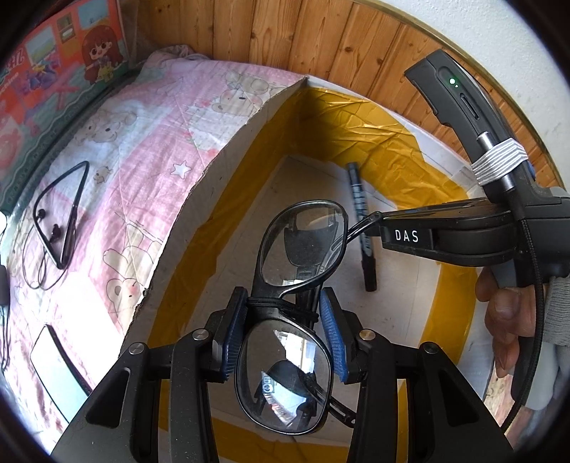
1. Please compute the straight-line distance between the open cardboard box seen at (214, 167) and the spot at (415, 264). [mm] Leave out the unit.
253
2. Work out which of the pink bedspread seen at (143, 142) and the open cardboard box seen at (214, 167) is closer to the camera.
open cardboard box
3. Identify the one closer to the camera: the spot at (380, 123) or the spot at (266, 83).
spot at (380, 123)
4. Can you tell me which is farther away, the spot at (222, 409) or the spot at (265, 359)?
spot at (222, 409)
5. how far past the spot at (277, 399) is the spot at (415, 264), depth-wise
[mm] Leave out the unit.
158
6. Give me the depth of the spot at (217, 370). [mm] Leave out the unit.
64
